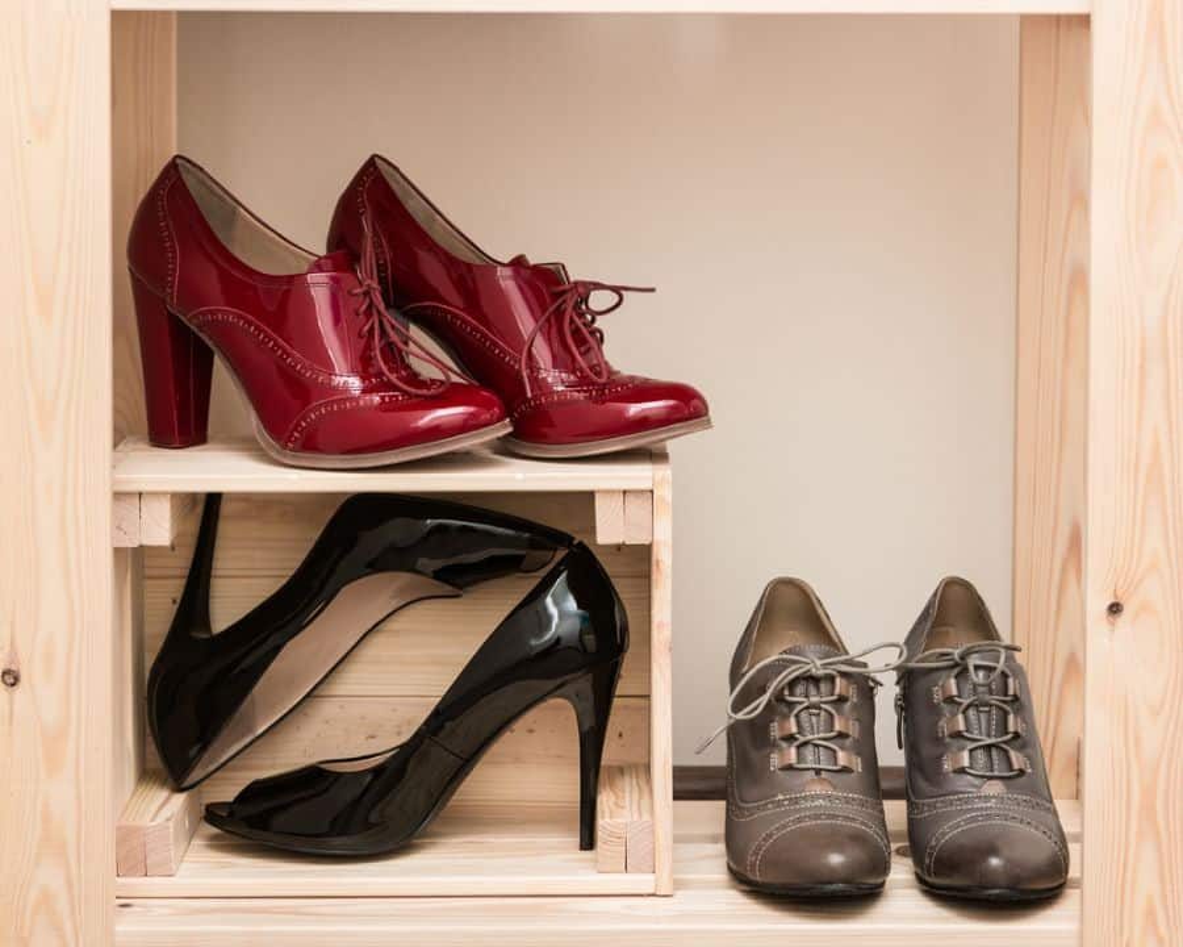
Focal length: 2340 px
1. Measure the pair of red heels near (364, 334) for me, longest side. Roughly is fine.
At its longest, the pair of red heels near (364, 334) measures roughly 1 foot.
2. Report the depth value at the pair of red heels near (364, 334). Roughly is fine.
The camera sees the pair of red heels near (364, 334) at a depth of 4 feet.
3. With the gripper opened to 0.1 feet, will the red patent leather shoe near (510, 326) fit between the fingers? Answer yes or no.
no
